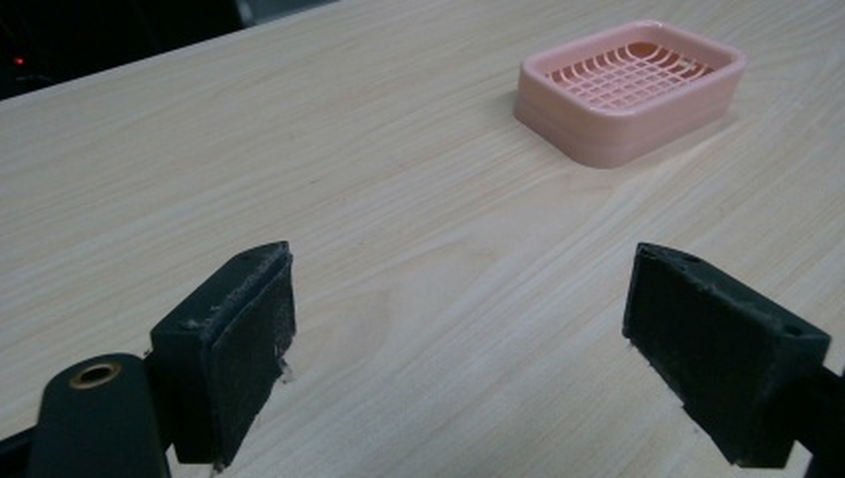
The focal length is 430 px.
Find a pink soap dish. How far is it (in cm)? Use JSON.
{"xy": [622, 88], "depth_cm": 27.7}
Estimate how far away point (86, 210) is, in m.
0.251
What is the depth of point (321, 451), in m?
0.156
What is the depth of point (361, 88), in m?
0.322
